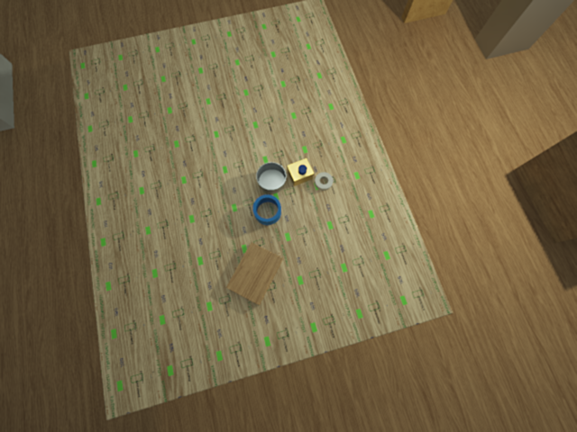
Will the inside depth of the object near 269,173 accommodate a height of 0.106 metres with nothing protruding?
no

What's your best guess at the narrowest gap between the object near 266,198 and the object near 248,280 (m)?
0.076 metres

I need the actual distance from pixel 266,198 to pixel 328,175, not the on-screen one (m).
0.243 metres

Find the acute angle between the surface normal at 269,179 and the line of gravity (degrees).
0 deg

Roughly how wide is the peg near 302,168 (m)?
0.032 metres

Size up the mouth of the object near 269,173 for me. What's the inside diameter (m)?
0.102 metres

